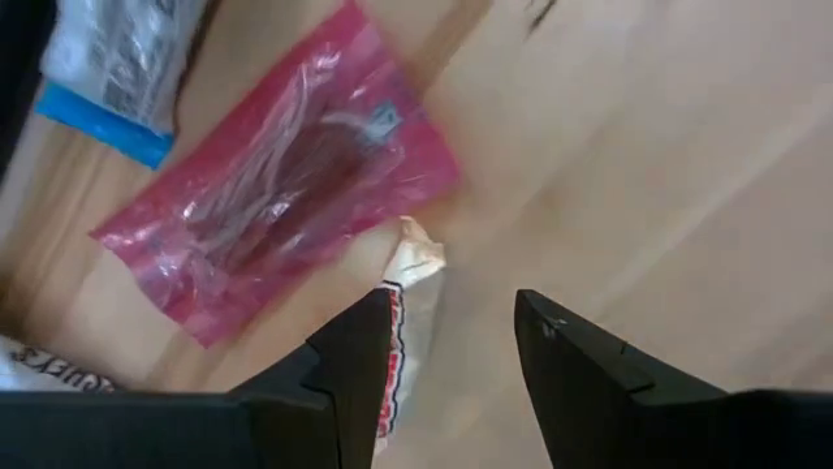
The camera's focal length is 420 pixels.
The gap between the jaw tips and the pink packet at 281,196 is about 6.2 centimeters.
